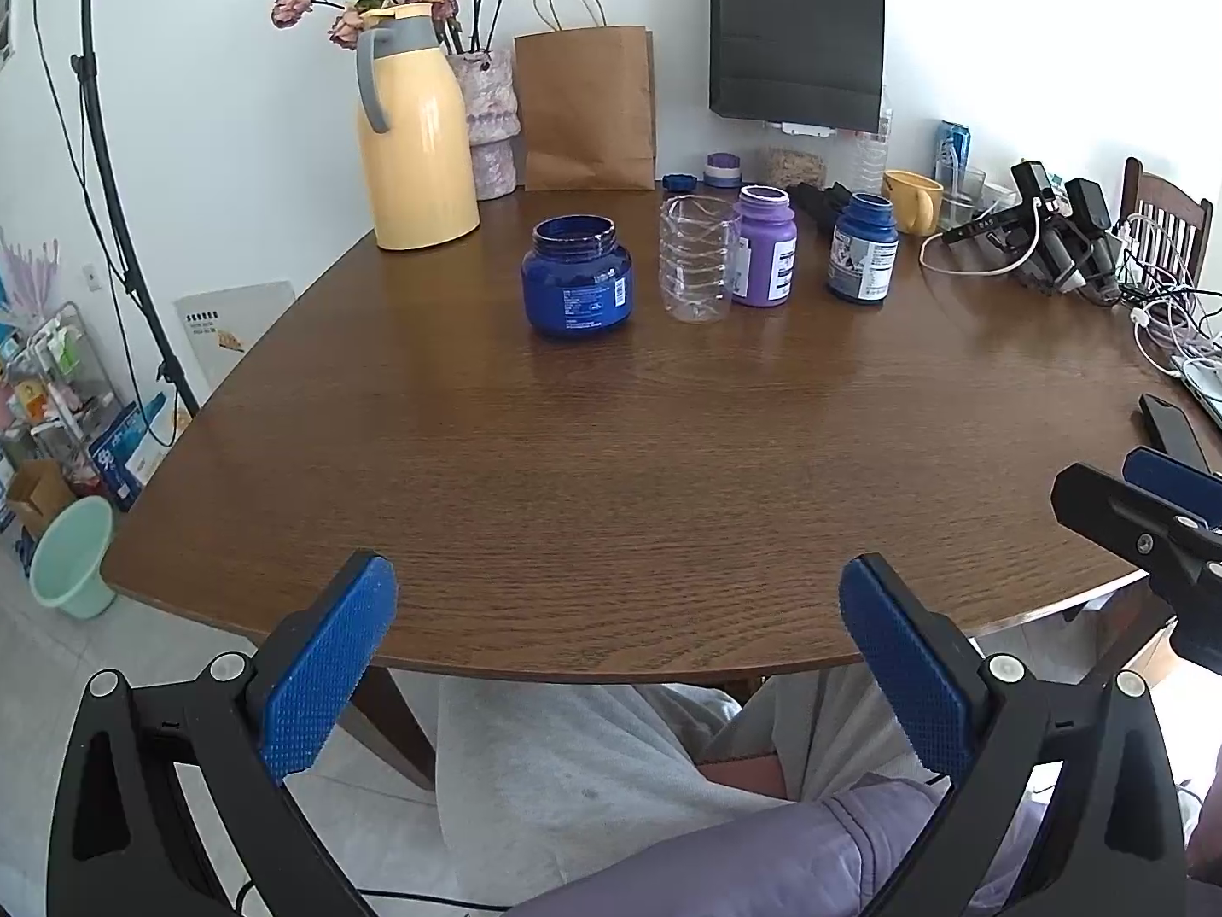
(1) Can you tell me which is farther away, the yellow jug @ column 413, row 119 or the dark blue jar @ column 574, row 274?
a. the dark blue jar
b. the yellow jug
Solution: b
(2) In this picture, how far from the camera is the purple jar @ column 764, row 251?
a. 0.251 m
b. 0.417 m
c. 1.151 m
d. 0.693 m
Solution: b
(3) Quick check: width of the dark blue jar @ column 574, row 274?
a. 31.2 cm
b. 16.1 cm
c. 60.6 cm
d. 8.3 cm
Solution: d
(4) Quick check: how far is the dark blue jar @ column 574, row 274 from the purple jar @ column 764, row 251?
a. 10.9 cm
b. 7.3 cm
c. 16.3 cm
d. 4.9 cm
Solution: c
